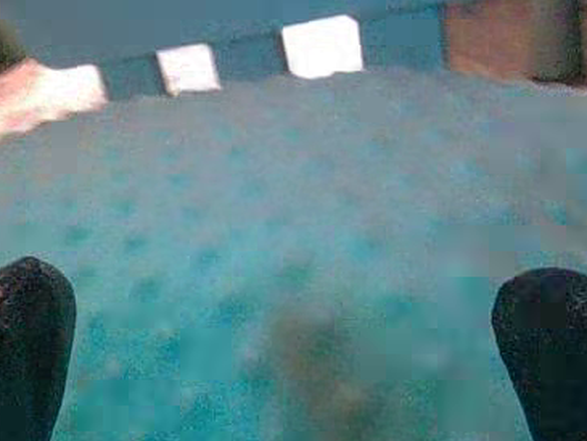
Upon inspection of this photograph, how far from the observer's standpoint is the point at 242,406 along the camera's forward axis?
0.151 metres

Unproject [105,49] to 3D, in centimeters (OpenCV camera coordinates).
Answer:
(-12.4, -11.2, 42.3)

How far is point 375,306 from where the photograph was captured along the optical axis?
6.13 inches

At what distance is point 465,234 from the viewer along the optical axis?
174 mm

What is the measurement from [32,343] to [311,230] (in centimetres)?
10.6

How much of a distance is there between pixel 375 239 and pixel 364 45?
0.226m

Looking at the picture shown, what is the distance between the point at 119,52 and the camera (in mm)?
421

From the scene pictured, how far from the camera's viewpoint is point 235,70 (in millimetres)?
405

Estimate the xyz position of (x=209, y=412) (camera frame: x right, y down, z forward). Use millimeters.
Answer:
(-20, 46, 152)

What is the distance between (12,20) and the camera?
436 mm

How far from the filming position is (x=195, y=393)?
6.14 inches

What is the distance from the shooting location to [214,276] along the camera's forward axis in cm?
17.6

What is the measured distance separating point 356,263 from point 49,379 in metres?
0.093

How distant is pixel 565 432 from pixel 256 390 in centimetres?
7.7

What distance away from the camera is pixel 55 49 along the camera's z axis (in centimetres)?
43.6

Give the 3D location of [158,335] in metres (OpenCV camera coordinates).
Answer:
(-0.035, 0.030, 0.167)

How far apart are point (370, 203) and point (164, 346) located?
70 millimetres

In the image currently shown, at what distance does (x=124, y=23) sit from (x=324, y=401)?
0.329 meters
